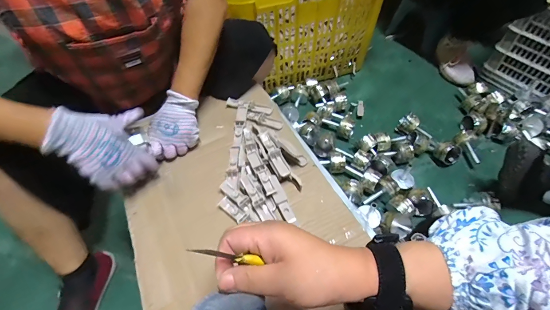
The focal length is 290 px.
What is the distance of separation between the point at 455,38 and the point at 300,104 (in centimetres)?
67.6

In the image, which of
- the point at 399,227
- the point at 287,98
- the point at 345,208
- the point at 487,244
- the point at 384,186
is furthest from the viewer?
the point at 287,98

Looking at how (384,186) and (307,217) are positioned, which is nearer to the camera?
(307,217)

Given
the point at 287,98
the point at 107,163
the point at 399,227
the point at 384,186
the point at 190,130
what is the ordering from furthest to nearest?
the point at 287,98
the point at 384,186
the point at 399,227
the point at 190,130
the point at 107,163

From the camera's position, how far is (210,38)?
21.09 inches

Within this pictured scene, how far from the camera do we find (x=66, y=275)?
0.611m

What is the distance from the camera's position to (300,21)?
0.880 metres

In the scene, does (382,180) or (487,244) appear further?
(382,180)

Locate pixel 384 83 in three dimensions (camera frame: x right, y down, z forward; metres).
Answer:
(0.433, -0.284, 1.130)

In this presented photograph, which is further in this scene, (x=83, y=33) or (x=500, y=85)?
(x=500, y=85)

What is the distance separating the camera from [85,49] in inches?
18.64

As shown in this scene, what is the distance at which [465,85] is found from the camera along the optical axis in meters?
1.009

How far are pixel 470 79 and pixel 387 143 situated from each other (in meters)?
0.485

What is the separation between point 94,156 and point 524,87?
129.2cm

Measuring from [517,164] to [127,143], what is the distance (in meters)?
0.802

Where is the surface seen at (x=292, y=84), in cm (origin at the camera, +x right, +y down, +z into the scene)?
(6.8, -26.7, 107.7)

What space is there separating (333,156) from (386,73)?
532 mm

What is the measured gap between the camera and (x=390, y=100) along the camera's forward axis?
3.575ft

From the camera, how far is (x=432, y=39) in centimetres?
118.7

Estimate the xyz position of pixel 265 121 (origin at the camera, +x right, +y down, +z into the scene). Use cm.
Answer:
(-1.9, -6.8, 58.3)

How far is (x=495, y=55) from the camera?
1.029 metres

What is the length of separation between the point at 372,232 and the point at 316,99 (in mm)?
663

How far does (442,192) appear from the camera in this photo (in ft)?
2.673
